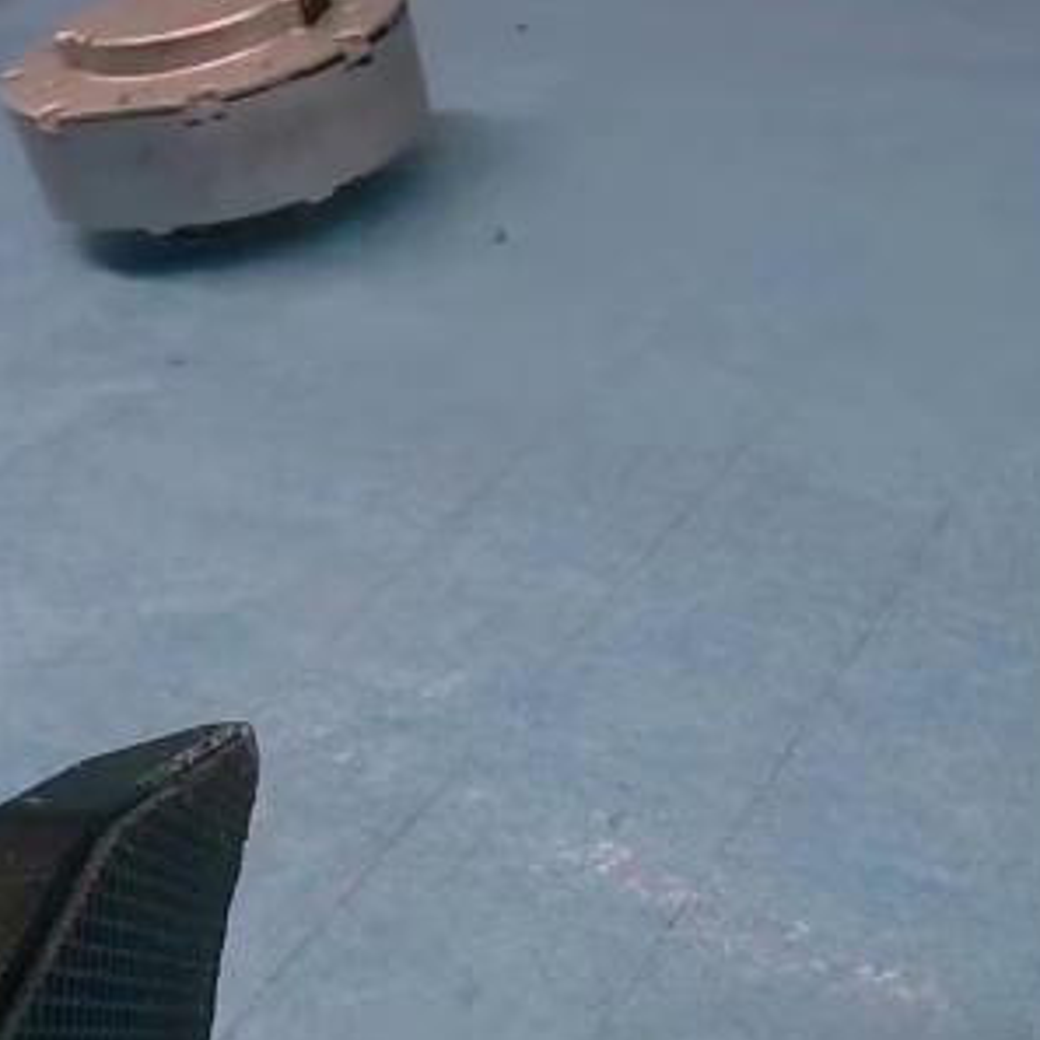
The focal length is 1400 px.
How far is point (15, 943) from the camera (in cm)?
6.8
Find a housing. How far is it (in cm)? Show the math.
Location: (211, 92)
Opposite edges: (20, 139), (420, 47)
Span in the image = √((420 − 20)² + (139 − 47)²) = 410 px
Real span ≈ 9.9 cm
Distance from the camera = focal length × real span ÷ span in the image = 1400 × 9.9 ÷ 410 = 33.8 cm
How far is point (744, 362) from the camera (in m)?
0.274
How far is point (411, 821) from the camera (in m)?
0.197
